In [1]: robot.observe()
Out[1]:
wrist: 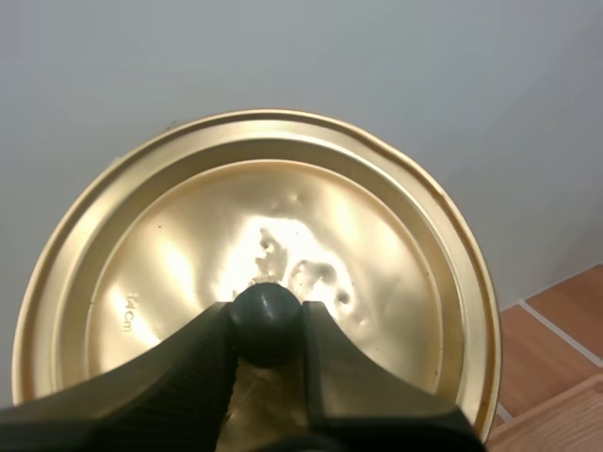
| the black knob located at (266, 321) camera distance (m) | 0.112 |
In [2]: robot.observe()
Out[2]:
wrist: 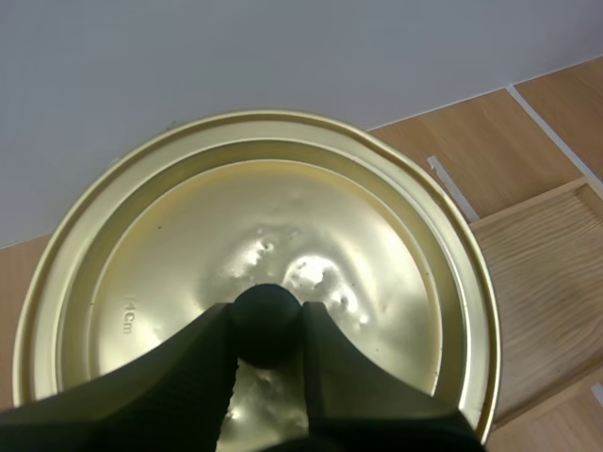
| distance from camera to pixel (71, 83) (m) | 0.217 |
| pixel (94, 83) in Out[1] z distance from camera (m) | 0.236 |
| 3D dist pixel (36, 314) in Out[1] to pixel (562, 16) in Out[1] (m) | 0.465 |
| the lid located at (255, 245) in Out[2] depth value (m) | 0.141 |
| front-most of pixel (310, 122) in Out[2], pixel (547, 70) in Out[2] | pixel (310, 122) in Out[2] |
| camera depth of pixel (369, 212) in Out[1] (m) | 0.146 |
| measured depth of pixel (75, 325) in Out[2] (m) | 0.130 |
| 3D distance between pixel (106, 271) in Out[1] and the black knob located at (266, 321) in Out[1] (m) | 0.070 |
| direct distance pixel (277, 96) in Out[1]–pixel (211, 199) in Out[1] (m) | 0.168 |
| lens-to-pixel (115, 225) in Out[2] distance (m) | 0.139 |
